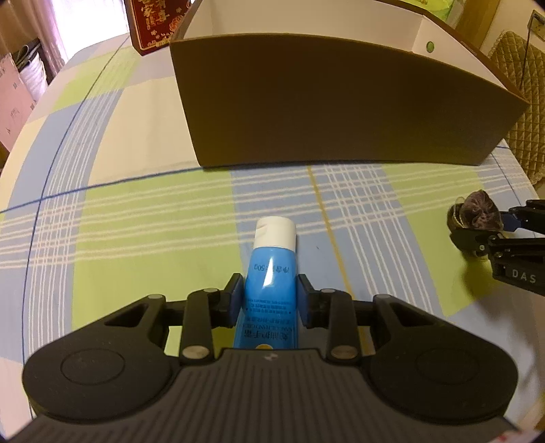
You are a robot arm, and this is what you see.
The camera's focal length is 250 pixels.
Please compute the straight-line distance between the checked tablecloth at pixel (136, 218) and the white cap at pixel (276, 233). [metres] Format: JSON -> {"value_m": 0.121}
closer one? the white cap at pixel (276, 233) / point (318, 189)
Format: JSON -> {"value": "white cap at pixel (276, 233)"}
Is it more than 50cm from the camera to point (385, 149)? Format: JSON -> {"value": false}
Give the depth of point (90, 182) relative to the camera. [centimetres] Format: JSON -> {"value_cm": 20.5}
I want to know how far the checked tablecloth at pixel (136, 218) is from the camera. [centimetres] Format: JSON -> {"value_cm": 19.1}
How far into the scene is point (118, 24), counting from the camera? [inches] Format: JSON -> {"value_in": 16.7}
